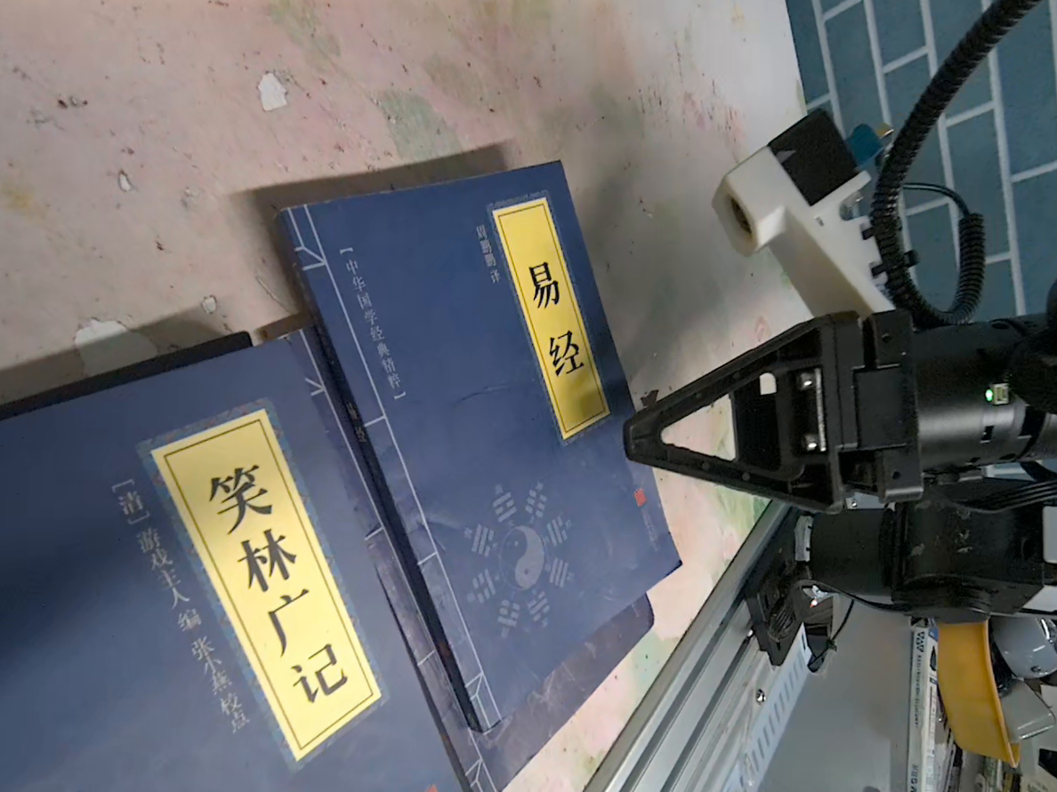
**Question:** Compute the real length of the book @ (447, 274). (Unit: cm) Round it.
**Answer:** About 18 cm

**Question:** The book @ (447, 274) — depth in cm? Round it.
**Answer:** About 22 cm

